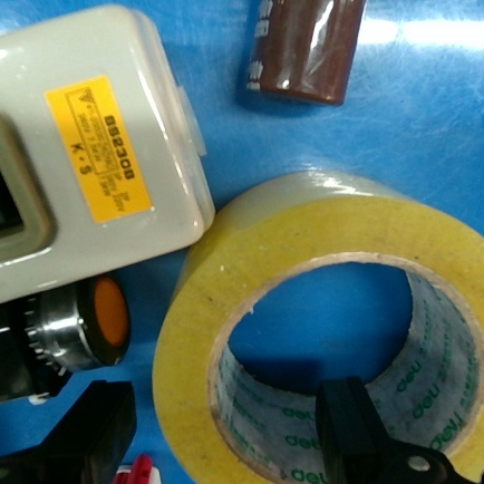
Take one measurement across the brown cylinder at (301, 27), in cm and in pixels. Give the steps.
Actual span ≈ 2.8 cm
Edges: (258, 19), (357, 38)
Span in pixels = √((357 − 258)² + (38 − 19)²) = 101 px
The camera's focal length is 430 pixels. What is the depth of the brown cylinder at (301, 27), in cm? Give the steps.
Distance = focal length × actual span ÷ span in pixels = 430 × 2.8 ÷ 101 = 11.9 cm
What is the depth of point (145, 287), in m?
0.159
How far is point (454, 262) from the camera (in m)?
0.111
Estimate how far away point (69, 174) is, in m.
0.096
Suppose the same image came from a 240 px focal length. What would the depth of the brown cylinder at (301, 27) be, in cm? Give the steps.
Distance = focal length × actual span ÷ span in pixels = 240 × 2.8 ÷ 101 = 6.7 cm
